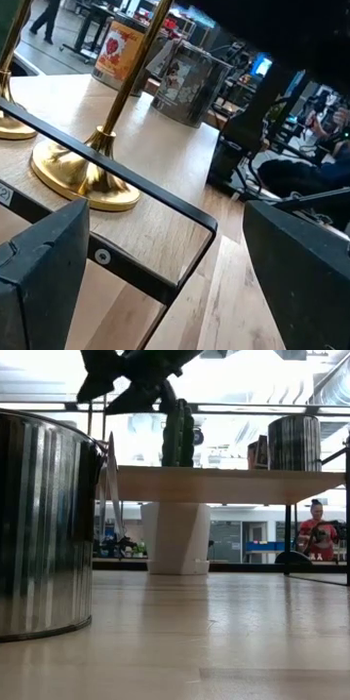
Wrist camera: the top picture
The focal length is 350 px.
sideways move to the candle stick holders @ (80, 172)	Left by 1.6 inches
